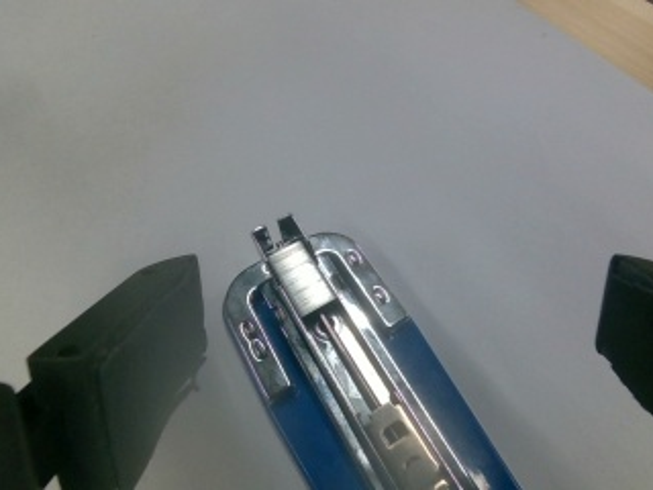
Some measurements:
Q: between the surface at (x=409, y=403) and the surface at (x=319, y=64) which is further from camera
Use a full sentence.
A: Comparing the surface at (x=319, y=64) and the surface at (x=409, y=403), the more distant object is the surface at (x=319, y=64).
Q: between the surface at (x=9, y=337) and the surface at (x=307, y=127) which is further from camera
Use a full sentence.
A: Comparing the surface at (x=307, y=127) and the surface at (x=9, y=337), the more distant object is the surface at (x=307, y=127).
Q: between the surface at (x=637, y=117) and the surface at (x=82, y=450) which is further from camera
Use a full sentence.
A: Comparing the surface at (x=82, y=450) and the surface at (x=637, y=117), the more distant object is the surface at (x=637, y=117).
